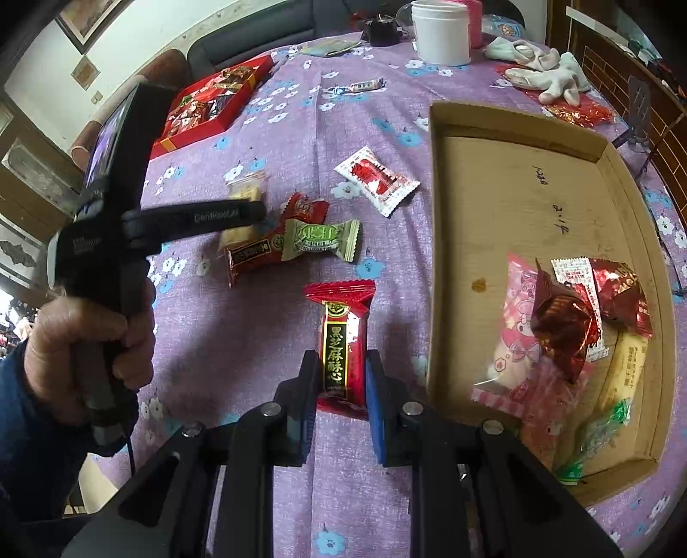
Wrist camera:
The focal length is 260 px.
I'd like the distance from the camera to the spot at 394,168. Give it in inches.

8.2 in

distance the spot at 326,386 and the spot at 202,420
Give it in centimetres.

14.1 cm

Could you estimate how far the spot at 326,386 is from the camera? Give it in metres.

0.111 m

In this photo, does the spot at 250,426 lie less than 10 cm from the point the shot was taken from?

Yep

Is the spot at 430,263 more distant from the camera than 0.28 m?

Nope

